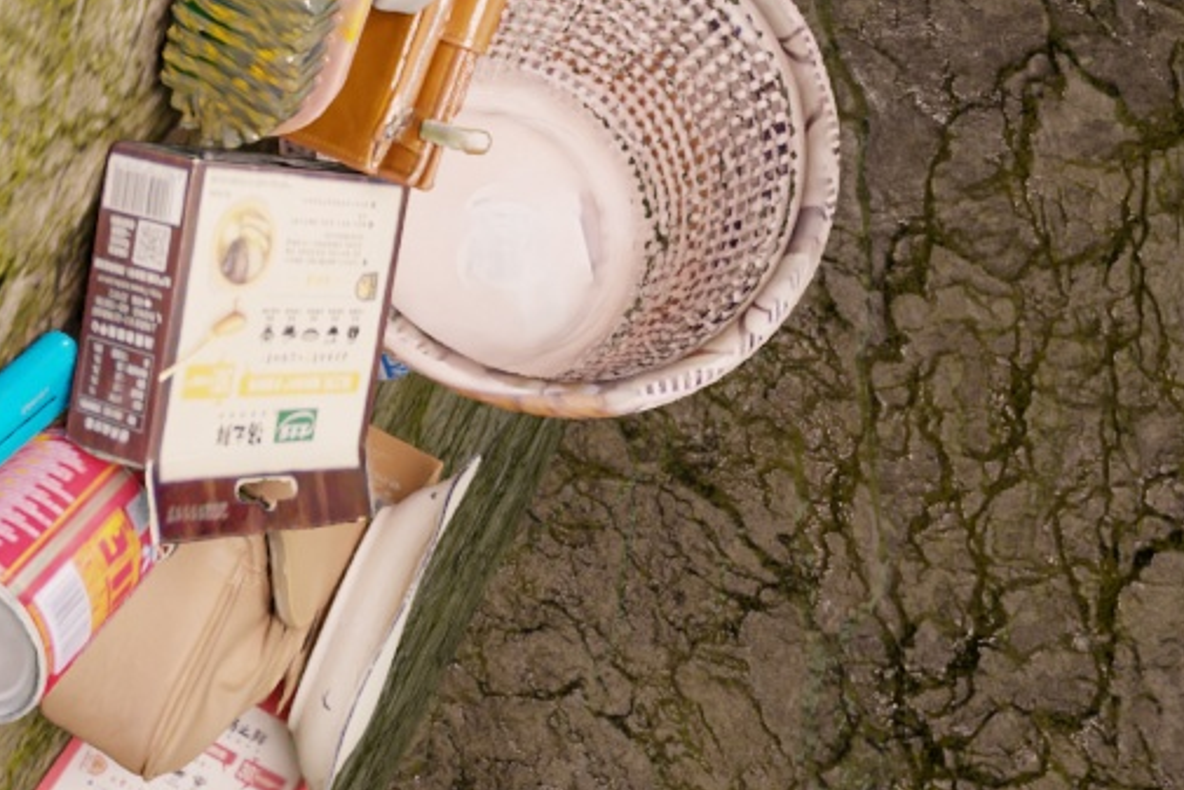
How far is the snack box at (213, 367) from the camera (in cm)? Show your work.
Opposite edges: (233, 153), (233, 535)
True size ≈ 13.2 cm
Size in pixels = 535 - 153 = 382 px
Focal length ≈ 2150 px
Distance = focal length * true size / size in pixels = 2150 * 13.2 / 382 = 74.3 cm
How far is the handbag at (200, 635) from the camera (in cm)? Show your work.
Opposite edges: (346, 524), (134, 773)
True size ≈ 14.4 cm
Size in pixels = sqrt((346 - 134)^2 + (773 - 524)^2) = 327 px
Distance = focal length * true size / size in pixels = 2150 * 14.4 / 327 = 94.7 cm
